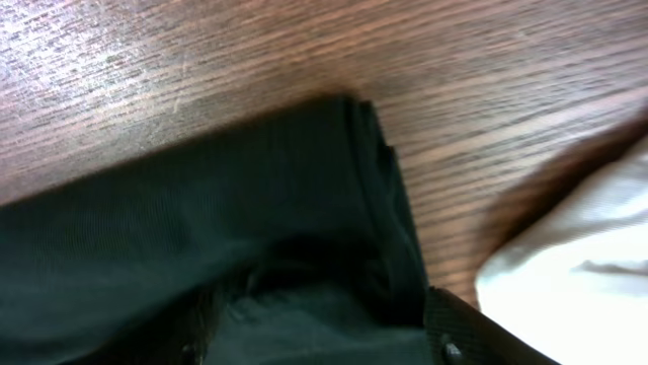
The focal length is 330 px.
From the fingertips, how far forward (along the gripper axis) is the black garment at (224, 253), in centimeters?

2.9 centimeters

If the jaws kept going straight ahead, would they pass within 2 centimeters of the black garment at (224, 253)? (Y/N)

N

